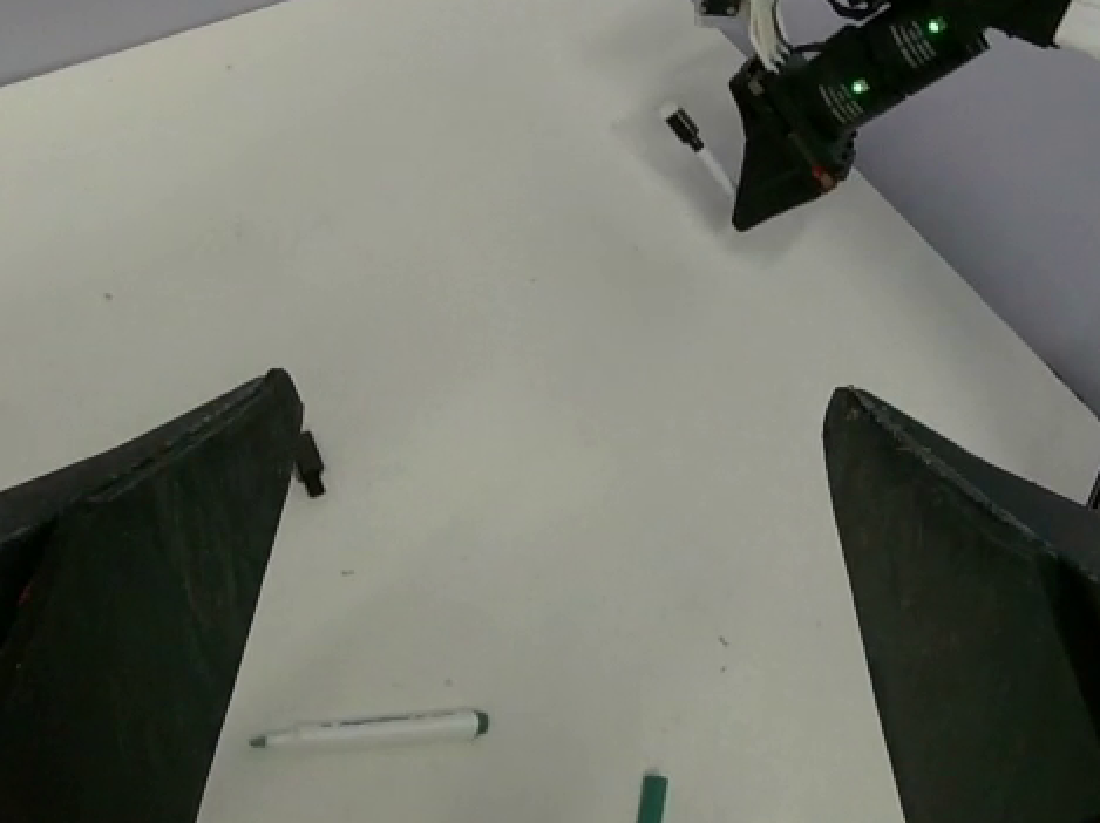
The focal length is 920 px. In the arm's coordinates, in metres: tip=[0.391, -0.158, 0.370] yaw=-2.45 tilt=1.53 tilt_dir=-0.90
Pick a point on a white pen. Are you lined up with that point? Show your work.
White pen: pixel (442, 723)
Going straight down, the gripper lands at: (259, 766)
Error right in the image ≈ 0.081 m
Error up in the image ≈ 0.025 m
Image right, in the arm's axes = (cos(yaw), sin(yaw)) = (cos(-2.45), sin(-2.45)) = (-0.770, -0.638)
Image up, in the arm's axes = (-sin(yaw), cos(yaw)) = (0.638, -0.770)
Move = error right × image right + error up × image up = 0.081 × (-0.770, -0.638) + 0.025 × (0.638, -0.770) = (-0.046, -0.071) m
Goal = tip + move = (0.391, -0.158) + (-0.046, -0.071) = (0.345, -0.229) m
Length of the move = √((-0.046)² + (-0.071)²) = 0.085 m
Lined up (within 0.02 m)? 0.085 ≥ 0.02, so no
